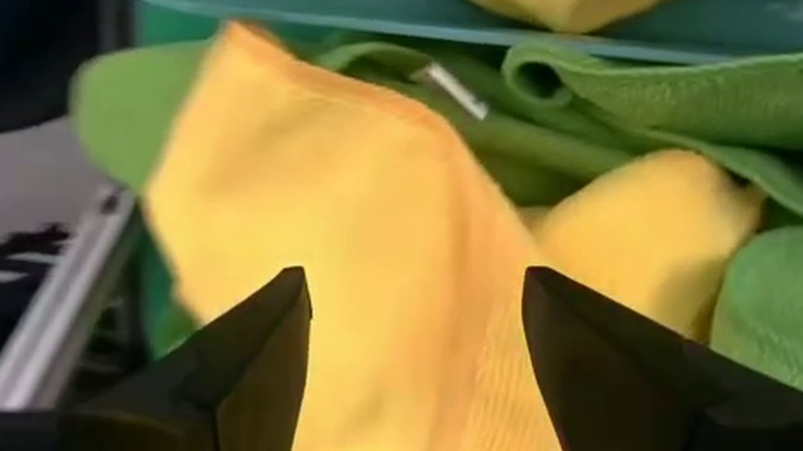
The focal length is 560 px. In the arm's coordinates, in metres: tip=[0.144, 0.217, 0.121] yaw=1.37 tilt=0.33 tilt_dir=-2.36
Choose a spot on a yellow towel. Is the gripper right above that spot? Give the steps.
Yellow towel: at (316, 175)
Going straight down, the gripper lands at: (450, 250)
Gap right in the picture ≈ -0.036 m
Gap up in the picture ≈ 0.018 m
Picture right, in the arm's axes = (cos(yaw), sin(yaw)) = (cos(1.37), sin(1.37)) = (0.199, 0.980)
Picture up, in the arm's axes = (-sin(yaw), cos(yaw)) = (-0.980, 0.199)
Move = gap right × picture right + gap up × picture up = -0.036 × (0.199, 0.980) + 0.018 × (-0.980, 0.199) = (-0.025, -0.032) m
New position = tip + move = (0.144, 0.217) + (-0.025, -0.032) = (0.119, 0.185) m
Distance to move = √((-0.025)² + (-0.032)²) = 0.041 m
Lined up (within 0.02 m)? 0.041 ≥ 0.02, so no
